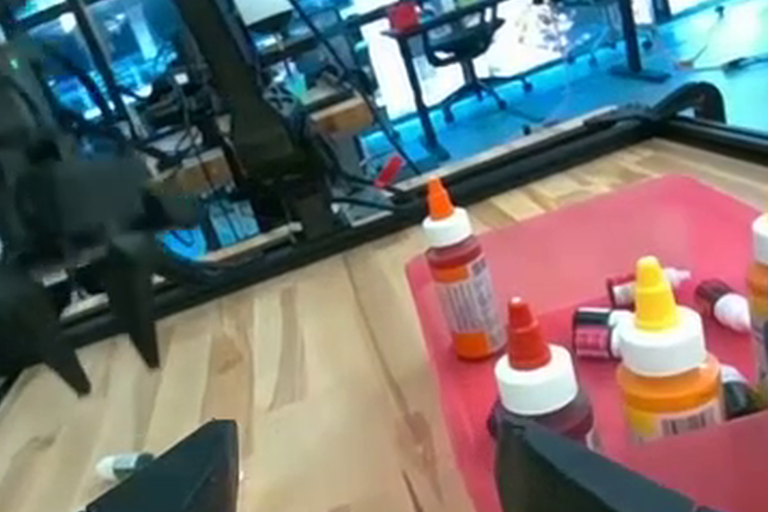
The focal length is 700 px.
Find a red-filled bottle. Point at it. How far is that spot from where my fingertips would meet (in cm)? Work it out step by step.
Where the fingertips would meet: at (385, 463), depth ≈ 10.9 cm
Red-filled bottle: at (459, 267), depth ≈ 42.6 cm
Ahead = object depth − fingertip depth = 42.6 − 10.9 = 31.7 cm
Right of the fingertips ≈ 7.6 cm
Down from the fingertips ≈ -6.5 cm
Straight-line distance = √(ahead² + right² + down²) = √(31.7² + 7.6² + (-6.5)²) = 33.2 cm
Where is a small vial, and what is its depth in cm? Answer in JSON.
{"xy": [721, 302], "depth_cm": 38.8}
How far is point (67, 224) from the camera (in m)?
0.367
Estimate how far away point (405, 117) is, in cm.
372.0
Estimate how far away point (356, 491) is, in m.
0.383
